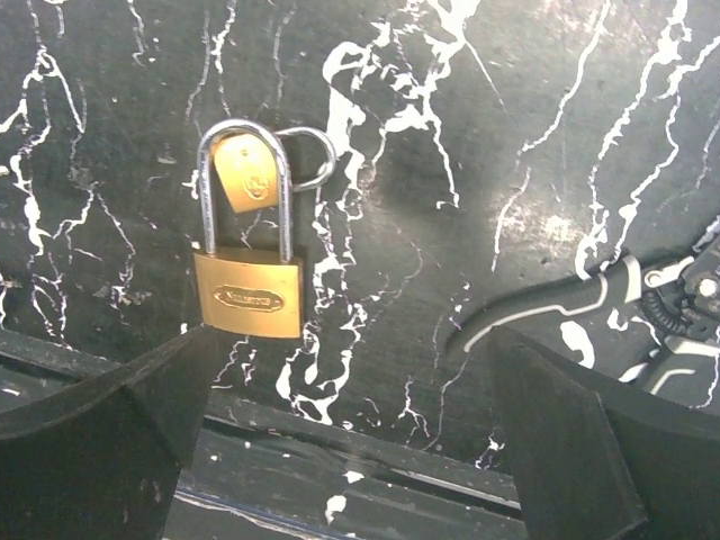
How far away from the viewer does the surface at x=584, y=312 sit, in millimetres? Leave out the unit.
251
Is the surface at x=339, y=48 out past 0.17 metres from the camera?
yes
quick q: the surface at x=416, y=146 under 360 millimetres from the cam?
yes
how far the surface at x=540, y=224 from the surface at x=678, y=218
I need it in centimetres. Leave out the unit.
6.2
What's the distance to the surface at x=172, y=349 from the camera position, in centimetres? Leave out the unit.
12.0
